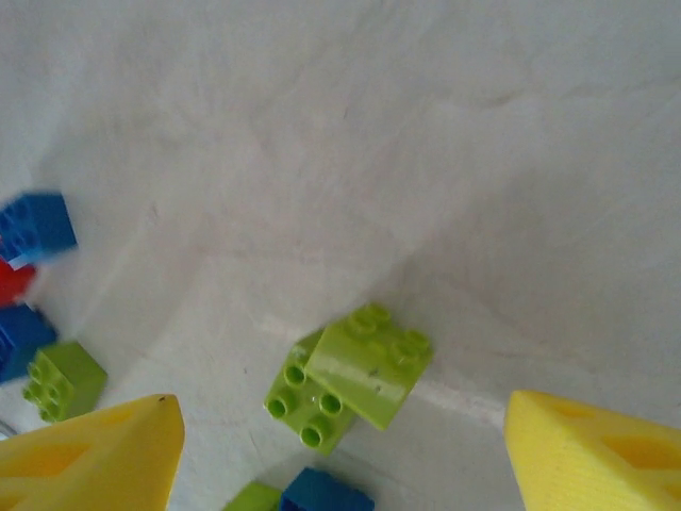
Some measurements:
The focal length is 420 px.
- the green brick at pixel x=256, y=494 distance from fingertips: 0.117 m
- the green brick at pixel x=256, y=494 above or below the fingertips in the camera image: Below
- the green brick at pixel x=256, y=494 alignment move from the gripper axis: Left 0.036 m; down 0.100 m
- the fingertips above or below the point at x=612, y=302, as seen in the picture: Below
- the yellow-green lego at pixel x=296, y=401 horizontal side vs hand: Left
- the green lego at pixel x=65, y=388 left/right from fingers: Left 0.141 m
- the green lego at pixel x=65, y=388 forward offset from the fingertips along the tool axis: 0.093 m
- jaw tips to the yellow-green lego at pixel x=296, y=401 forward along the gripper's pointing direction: 0.046 m
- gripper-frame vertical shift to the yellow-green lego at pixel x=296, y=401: Down 0.042 m
